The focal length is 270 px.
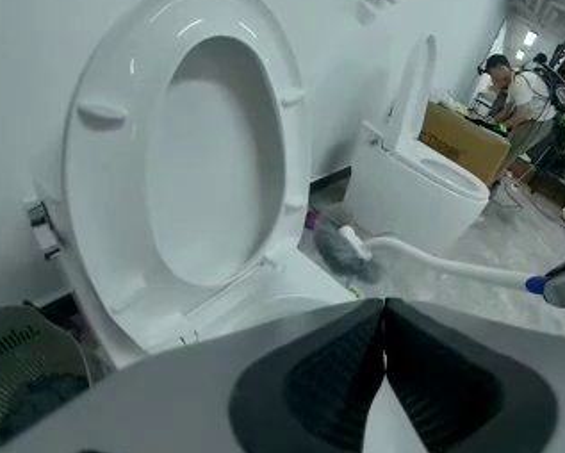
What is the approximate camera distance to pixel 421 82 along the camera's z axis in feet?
3.528

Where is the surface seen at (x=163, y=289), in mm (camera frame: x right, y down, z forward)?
(-148, 79, 348)

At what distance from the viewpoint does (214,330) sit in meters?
0.432

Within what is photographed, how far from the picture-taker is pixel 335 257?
294 mm

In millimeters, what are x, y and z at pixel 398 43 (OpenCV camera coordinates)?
(551, -953, 1094)

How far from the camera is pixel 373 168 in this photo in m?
1.143

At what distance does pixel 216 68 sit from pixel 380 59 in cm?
112.7

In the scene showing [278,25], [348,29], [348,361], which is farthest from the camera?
[348,29]

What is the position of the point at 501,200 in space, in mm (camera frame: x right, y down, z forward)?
(2150, -176, 2079)

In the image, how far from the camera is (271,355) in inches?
3.05

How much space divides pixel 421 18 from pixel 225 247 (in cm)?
155.7

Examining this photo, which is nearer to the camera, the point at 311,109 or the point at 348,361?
the point at 348,361

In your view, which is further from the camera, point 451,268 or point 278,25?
point 278,25

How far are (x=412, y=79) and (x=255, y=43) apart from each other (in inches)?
34.02

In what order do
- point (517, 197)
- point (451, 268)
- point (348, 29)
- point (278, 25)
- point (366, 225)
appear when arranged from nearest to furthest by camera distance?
1. point (451, 268)
2. point (278, 25)
3. point (348, 29)
4. point (366, 225)
5. point (517, 197)

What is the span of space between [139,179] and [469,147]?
171.3 cm

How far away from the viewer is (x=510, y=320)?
1.006m

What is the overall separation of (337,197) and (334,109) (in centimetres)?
53.5

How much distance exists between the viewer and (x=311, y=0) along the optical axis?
0.635 meters

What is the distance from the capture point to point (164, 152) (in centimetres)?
32.9

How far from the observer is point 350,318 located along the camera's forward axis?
0.094 meters

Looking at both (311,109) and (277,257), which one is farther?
(311,109)

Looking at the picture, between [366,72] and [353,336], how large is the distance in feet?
4.281
